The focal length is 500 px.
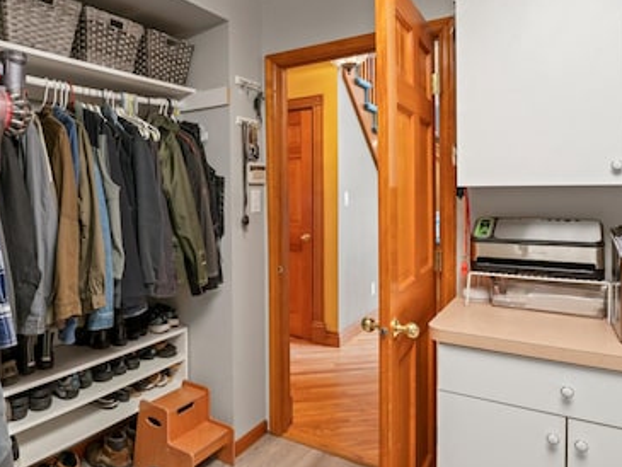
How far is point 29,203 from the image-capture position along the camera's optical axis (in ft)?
4.90

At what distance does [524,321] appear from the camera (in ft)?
5.73

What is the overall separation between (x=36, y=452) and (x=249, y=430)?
1.10m

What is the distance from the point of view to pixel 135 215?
6.32 feet

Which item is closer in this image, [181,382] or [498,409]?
[498,409]

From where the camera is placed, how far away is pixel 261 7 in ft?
8.80

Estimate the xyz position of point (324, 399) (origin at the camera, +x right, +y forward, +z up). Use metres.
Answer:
(0.07, 3.28, -1.09)

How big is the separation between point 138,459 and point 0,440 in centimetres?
162

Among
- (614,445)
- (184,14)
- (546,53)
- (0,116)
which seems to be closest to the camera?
(0,116)

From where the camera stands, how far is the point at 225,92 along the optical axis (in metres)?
2.40

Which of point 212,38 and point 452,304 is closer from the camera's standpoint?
point 452,304

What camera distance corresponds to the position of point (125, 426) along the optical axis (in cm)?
235

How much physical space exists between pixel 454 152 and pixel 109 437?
2.03 meters

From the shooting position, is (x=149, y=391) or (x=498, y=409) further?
(x=149, y=391)

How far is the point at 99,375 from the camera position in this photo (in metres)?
2.10

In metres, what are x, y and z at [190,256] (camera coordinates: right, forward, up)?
(-0.54, 2.14, -0.10)

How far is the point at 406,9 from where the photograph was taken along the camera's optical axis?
5.56 feet

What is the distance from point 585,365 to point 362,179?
3.58 meters

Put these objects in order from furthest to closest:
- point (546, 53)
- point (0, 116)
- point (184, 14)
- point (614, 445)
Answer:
point (184, 14) → point (546, 53) → point (614, 445) → point (0, 116)

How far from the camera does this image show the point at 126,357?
2.28m

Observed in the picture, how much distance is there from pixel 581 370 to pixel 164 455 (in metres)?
1.69

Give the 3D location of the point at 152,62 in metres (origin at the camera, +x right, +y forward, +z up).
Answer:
(-0.74, 2.27, 0.79)

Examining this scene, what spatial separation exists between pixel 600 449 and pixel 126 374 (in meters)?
1.78
